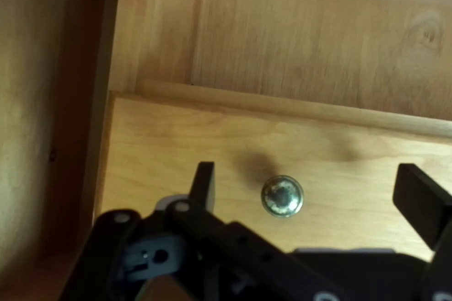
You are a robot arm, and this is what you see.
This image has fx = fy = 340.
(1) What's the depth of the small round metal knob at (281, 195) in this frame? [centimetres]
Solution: About 16.3 cm
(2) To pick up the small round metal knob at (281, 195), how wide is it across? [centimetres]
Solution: About 2.0 cm
